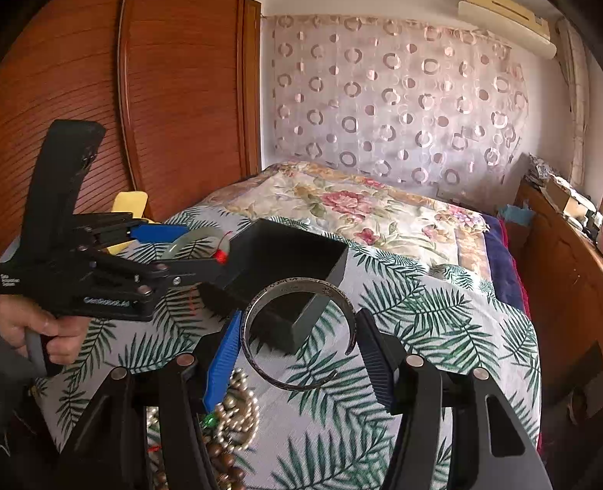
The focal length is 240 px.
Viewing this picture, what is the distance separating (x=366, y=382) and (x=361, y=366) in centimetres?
1.8

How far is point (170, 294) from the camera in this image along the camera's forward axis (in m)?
0.274

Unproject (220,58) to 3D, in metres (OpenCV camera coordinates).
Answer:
(-0.404, -0.945, 0.869)

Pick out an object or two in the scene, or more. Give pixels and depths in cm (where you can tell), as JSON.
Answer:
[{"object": "jade bangle", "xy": [189, 240]}, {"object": "silver cuff bangle", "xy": [251, 342]}, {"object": "wooden wardrobe", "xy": [147, 110], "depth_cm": 67.6}, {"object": "palm-leaf cloth", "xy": [417, 342], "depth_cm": 22.0}]

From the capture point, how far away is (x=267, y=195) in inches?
42.67

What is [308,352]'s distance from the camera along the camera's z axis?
217 mm

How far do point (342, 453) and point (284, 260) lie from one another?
0.238 metres

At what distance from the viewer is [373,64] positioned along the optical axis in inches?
56.40

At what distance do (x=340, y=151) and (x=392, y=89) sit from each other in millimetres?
741

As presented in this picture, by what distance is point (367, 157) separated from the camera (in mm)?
1913

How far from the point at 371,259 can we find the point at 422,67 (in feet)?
6.181

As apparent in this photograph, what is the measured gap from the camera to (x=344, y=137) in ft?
6.236

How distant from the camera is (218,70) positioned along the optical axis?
0.901 metres

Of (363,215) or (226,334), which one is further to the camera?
(363,215)

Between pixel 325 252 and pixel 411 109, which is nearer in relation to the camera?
pixel 325 252

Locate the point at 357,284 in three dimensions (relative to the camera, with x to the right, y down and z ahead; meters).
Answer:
(0.071, 0.050, 0.294)

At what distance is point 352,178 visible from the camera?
1.382 m

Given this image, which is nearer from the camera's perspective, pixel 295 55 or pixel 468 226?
pixel 468 226
